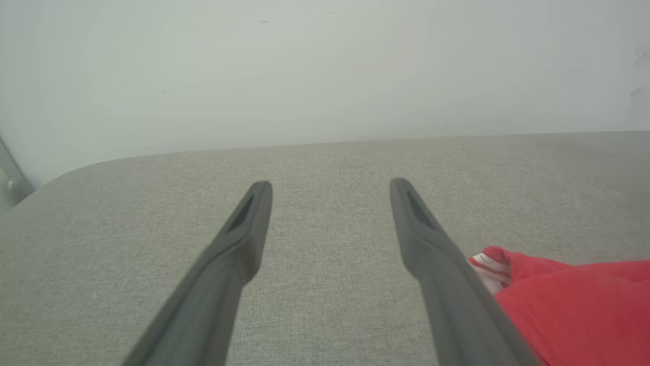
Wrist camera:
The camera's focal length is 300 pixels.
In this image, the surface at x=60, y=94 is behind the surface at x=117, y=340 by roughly 35.9 cm.
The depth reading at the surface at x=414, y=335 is 20.0 cm.
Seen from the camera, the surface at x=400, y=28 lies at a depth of 53.0 cm.
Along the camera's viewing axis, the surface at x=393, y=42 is 54.3 cm out.
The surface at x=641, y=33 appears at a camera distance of 55.8 cm.
